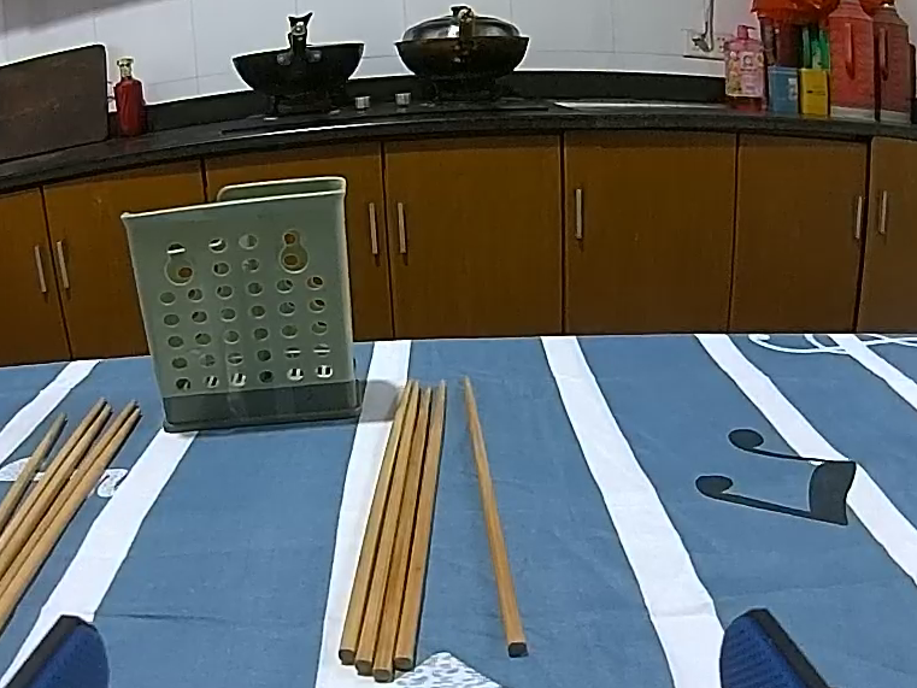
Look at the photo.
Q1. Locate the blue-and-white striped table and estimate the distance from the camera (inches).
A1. column 904, row 548, 11.9 in

